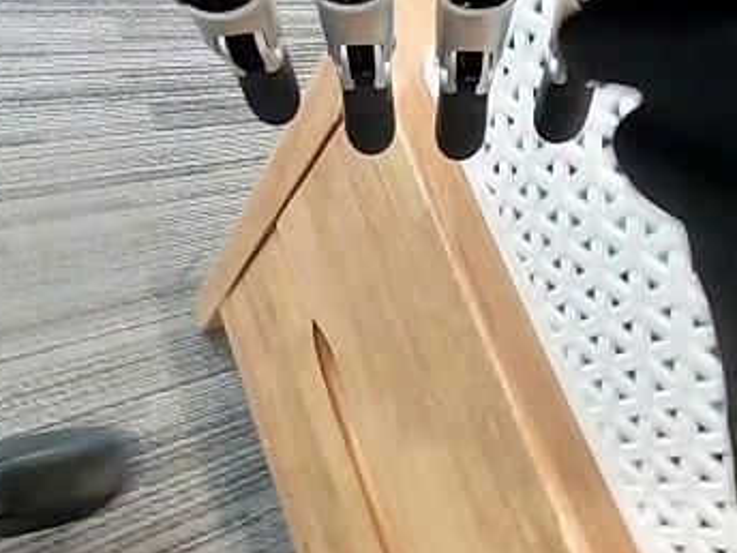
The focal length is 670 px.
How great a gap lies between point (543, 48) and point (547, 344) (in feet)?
0.35

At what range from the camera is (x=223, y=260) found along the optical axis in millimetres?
536

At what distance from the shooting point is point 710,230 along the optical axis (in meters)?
0.06

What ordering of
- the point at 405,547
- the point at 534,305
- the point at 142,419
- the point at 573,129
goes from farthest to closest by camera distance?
the point at 142,419
the point at 405,547
the point at 534,305
the point at 573,129

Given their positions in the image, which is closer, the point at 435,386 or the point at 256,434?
the point at 435,386

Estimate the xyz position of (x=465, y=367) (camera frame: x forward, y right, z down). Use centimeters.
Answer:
(27.0, 4.0, 3.6)

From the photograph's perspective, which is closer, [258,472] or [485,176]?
[485,176]

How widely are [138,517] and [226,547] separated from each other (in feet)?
0.24

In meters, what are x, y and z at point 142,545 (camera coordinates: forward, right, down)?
(0.549, -0.169, 0.203)

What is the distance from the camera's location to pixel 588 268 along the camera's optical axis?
22.2 cm

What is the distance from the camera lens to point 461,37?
152 mm

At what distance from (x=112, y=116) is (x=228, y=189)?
120 mm

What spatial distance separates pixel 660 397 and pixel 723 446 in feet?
0.07

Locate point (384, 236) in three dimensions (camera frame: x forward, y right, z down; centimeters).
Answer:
(30.1, 0.8, -1.8)

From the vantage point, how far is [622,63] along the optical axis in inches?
2.43

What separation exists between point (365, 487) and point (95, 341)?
0.29m

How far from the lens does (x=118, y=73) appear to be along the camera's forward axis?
64.1 centimetres

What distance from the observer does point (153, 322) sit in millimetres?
592

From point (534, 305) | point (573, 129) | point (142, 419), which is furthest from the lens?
point (142, 419)

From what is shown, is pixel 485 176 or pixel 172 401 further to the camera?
pixel 172 401

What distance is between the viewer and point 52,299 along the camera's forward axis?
571 millimetres

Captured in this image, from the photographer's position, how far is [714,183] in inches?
2.34

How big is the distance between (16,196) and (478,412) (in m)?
0.47
